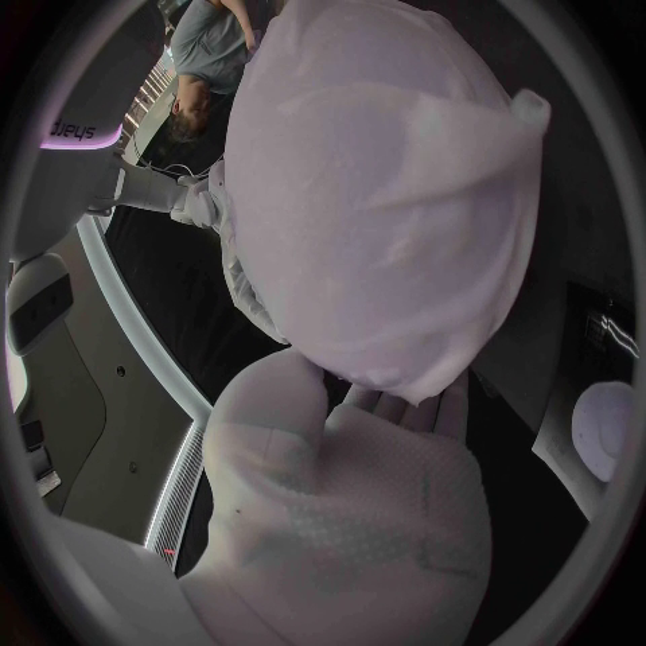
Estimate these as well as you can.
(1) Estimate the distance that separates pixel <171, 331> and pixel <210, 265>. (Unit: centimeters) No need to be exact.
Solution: 57
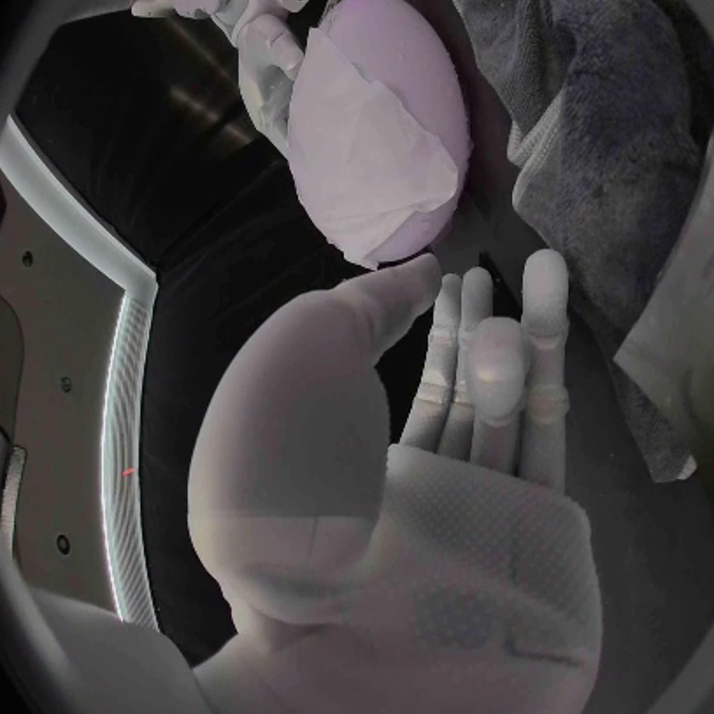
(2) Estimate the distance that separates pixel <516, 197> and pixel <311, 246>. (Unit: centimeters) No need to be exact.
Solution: 80
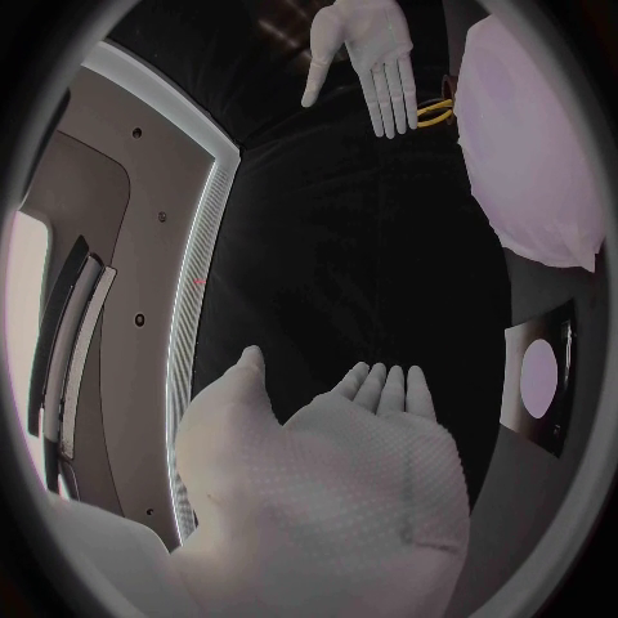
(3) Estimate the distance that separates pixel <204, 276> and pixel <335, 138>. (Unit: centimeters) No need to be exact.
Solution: 105
